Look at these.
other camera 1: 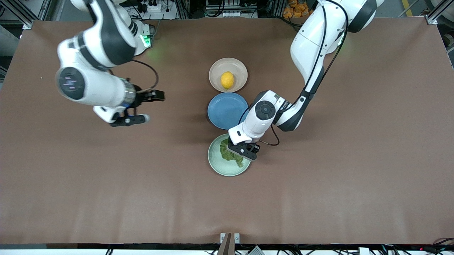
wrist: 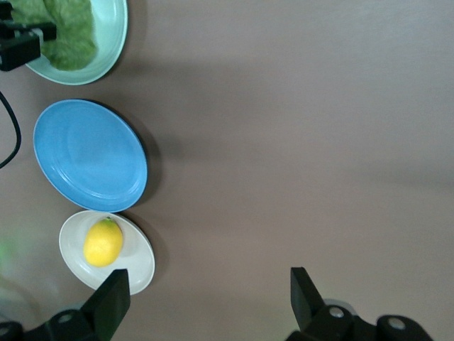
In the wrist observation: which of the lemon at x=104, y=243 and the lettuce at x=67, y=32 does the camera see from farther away The lemon, by depth.
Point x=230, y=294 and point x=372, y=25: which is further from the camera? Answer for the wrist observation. Point x=230, y=294 is deeper.
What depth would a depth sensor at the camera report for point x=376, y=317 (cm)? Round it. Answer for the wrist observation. Somewhere near 50cm.
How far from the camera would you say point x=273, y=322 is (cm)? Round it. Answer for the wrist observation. About 56cm.
